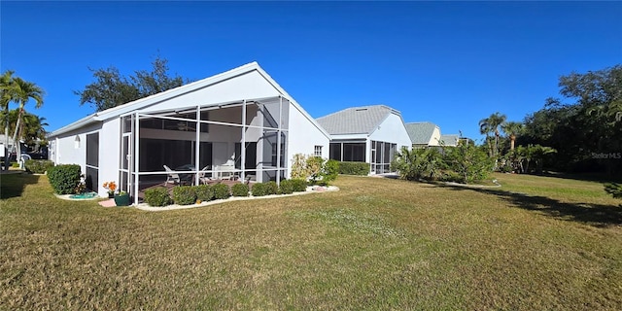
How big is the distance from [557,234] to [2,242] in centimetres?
1091

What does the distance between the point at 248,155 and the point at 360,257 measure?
11.8m

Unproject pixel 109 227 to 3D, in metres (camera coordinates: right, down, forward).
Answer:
(-4.30, 1.54, 6.29)

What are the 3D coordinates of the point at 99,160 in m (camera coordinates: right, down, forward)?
(-7.45, 0.19, 10.39)

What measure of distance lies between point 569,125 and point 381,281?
34.4 m

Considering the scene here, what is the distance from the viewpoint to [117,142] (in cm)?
1051

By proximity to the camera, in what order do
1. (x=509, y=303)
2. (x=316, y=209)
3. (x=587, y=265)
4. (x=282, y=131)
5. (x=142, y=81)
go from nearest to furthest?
(x=509, y=303)
(x=587, y=265)
(x=316, y=209)
(x=282, y=131)
(x=142, y=81)

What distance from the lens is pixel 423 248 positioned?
17.7 feet

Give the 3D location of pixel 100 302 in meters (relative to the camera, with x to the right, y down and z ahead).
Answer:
(-2.35, 1.64, 3.29)

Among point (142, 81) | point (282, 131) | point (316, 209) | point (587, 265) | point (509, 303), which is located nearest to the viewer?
point (509, 303)

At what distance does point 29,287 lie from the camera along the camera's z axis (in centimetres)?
358

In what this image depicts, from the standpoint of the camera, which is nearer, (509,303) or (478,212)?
(509,303)

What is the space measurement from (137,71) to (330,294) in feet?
104

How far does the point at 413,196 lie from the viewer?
11812 mm

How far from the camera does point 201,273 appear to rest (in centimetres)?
411

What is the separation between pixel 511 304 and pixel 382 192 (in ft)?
30.7

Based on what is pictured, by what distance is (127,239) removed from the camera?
18.1 feet

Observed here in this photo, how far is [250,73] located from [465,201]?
37.0ft

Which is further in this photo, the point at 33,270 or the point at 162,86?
the point at 162,86

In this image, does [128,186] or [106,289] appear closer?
[106,289]

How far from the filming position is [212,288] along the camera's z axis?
370 centimetres

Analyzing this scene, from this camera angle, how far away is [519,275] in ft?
14.0

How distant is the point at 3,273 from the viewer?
391cm
